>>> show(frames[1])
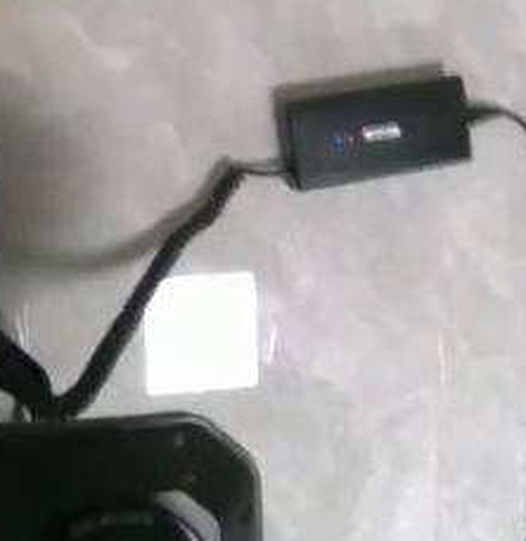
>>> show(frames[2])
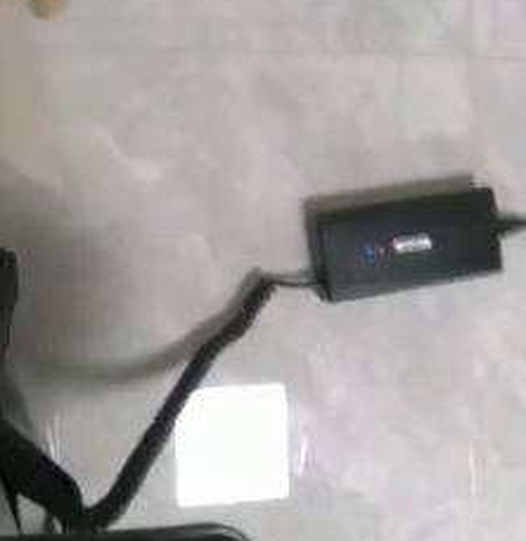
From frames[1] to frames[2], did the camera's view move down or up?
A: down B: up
B

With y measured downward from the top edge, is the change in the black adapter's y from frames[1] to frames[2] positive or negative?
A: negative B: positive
B

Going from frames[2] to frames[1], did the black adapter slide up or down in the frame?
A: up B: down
A

